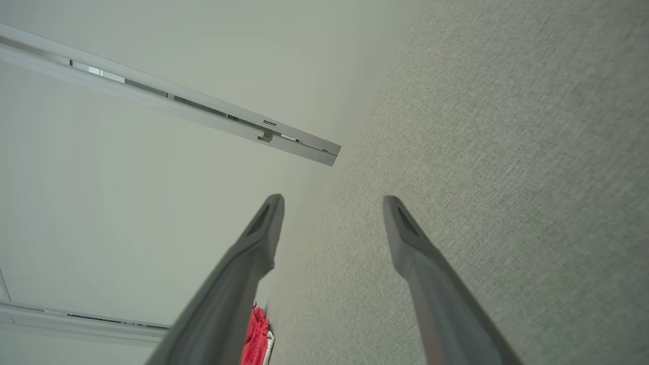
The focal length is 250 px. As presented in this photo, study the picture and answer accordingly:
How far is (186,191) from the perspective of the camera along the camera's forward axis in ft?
2.542

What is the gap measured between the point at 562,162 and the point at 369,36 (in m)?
0.621

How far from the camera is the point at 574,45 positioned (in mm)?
131

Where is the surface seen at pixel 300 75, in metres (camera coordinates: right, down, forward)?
(-0.061, -0.278, 0.660)

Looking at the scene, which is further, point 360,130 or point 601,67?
point 360,130

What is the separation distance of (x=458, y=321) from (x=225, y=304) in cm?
5.8

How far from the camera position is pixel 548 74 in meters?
0.140

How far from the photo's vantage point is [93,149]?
2.212 ft

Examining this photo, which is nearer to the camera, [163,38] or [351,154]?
[351,154]

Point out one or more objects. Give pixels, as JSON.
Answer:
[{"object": "garment", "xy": [258, 339]}]

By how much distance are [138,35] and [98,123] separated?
0.860 ft

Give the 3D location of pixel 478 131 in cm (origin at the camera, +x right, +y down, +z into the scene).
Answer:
(10.9, -3.5, 17.5)

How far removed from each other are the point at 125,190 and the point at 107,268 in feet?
1.220

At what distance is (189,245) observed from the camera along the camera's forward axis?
34.48 inches

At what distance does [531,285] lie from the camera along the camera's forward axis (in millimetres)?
123

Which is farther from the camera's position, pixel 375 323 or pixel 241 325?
pixel 375 323

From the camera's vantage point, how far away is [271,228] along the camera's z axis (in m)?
0.090

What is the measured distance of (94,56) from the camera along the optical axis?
57.0 cm
